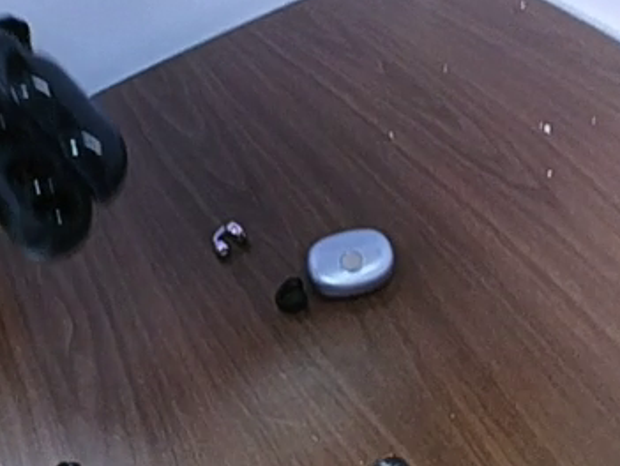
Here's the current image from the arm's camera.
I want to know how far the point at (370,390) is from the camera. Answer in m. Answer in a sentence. Seen from the camera, the point at (370,390) lies at a depth of 0.378 metres.
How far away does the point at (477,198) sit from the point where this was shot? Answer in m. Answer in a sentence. From where the picture was taken, the point at (477,198) is about 0.466 metres away.
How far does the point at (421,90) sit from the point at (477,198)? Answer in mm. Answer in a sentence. A string stretched from the point at (477,198) to the point at (421,90) would measure 144 millimetres.
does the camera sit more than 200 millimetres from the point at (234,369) yes
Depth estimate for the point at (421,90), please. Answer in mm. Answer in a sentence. The point at (421,90) appears at a camera distance of 558 millimetres.
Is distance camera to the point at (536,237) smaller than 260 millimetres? no
